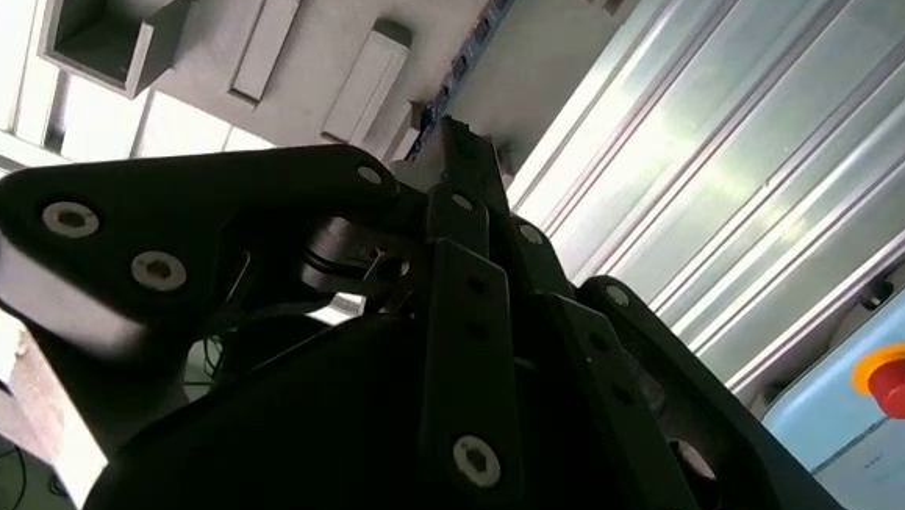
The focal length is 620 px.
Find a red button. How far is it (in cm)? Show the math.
Pixel: (891, 382)
Edges: (891, 362), (891, 416)
Size in the image = 416 - 362 = 54 px
True size ≈ 2.6 cm
Depth = focal length × true size / size in the image = 620 × 2.6 / 54 = 29.9 cm
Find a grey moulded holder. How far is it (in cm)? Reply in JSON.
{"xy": [121, 53], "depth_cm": 24.9}
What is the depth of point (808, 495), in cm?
8.7
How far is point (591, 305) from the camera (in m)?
0.120
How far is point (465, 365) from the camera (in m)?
0.077
